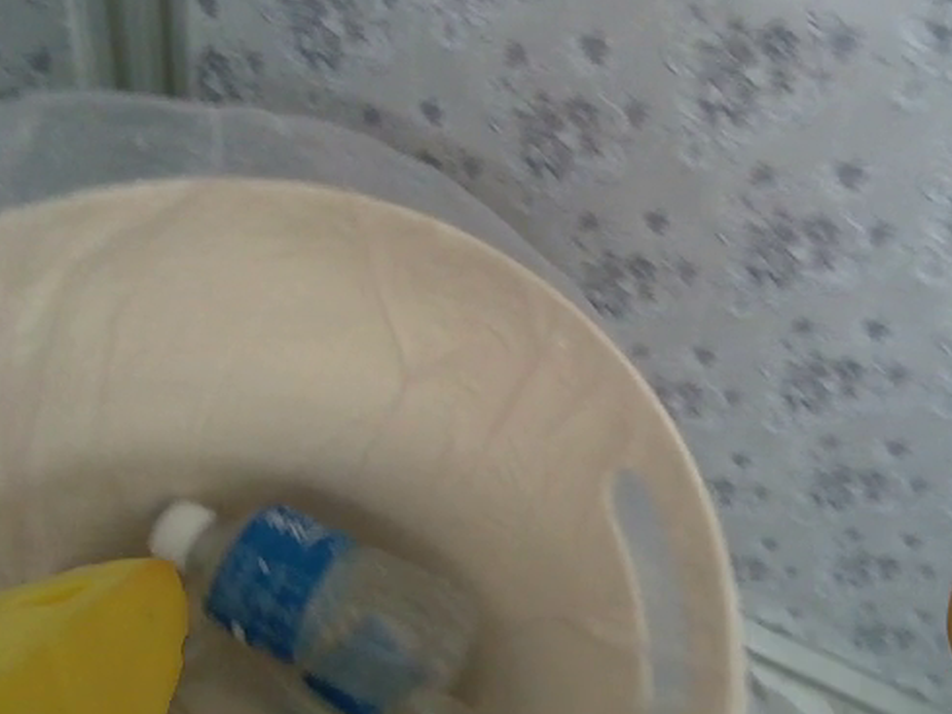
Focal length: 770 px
- Would a gripper entering from the right border of the photo reach the white cap seen at (182, 524) sooner than one entering from the left border?
- no
- If something struck the white cap seen at (182, 524) on its left as seen in the photo, would the white cap seen at (182, 524) move toward the middle or the edge of the frame?
- the middle
